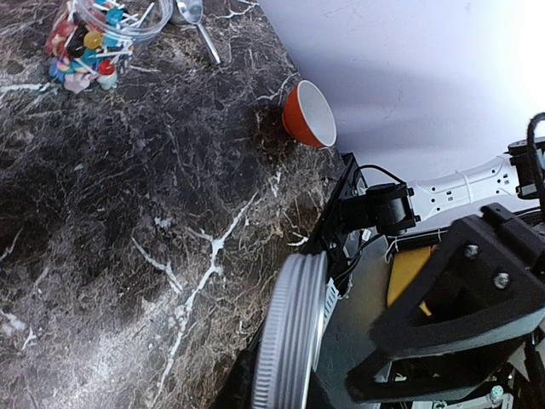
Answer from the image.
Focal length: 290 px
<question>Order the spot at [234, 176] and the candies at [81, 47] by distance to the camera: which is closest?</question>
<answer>candies at [81, 47]</answer>
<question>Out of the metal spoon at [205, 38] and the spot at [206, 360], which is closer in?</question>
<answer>spot at [206, 360]</answer>
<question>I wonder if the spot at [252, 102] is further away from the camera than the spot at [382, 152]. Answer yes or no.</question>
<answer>No.</answer>
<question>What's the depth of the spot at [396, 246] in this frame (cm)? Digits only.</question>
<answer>77.0</answer>
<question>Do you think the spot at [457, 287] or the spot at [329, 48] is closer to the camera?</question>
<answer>spot at [457, 287]</answer>
